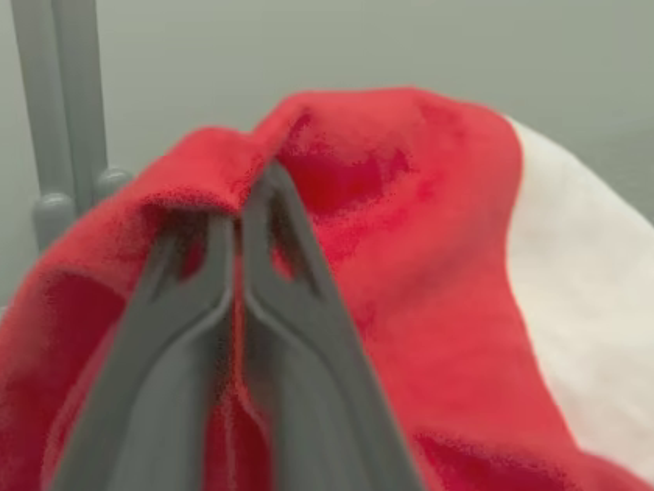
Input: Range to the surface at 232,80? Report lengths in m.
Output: 0.734 m.
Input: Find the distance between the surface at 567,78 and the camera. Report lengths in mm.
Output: 986 mm.
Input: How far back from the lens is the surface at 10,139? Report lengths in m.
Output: 0.631 m.
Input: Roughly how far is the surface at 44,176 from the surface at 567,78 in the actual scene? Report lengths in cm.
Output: 66.0 cm.
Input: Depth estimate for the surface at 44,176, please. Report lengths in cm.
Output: 67.5 cm.
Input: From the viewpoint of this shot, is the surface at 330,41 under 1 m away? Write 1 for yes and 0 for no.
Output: 1
